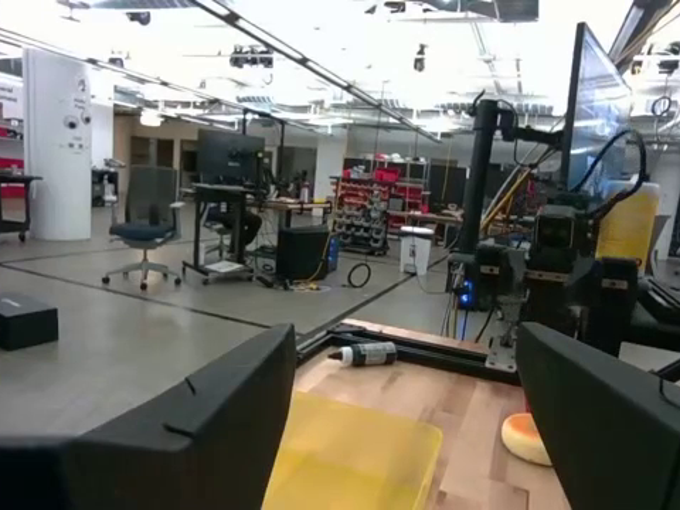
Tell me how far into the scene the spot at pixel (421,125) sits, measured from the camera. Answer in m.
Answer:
5.586 m from the camera.
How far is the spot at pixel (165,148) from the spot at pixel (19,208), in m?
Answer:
Approximately 1.873 m.
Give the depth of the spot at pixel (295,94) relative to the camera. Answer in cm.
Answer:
I'd say 580.3 cm.
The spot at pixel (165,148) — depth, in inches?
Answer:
That's 243.5 in.
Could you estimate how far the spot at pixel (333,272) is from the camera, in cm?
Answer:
Somewhere near 552.3 cm.
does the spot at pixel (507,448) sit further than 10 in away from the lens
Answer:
Yep
